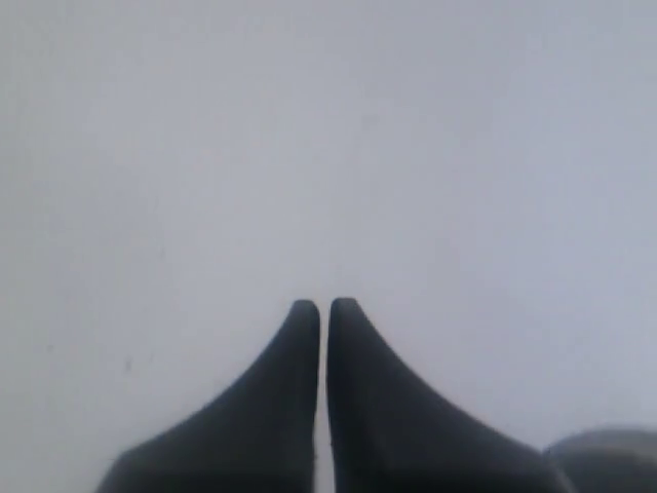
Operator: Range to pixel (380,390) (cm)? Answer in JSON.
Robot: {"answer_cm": 8.0}
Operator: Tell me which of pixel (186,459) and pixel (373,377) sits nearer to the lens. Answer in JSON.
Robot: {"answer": "pixel (186,459)"}
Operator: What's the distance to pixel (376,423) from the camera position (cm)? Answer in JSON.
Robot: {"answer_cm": 6.5}
